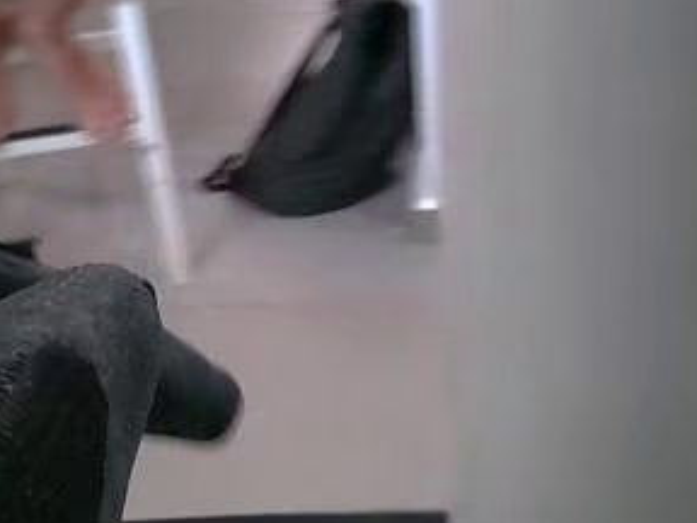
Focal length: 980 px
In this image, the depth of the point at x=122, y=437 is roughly 3.5 inches.
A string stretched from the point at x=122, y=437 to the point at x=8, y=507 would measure 0.8 inches.
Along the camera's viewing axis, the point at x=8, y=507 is 2.7 inches out.
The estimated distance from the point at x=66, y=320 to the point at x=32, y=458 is 0.6 inches.
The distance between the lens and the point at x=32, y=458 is 2.8 inches.
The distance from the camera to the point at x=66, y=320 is 3.3 inches.
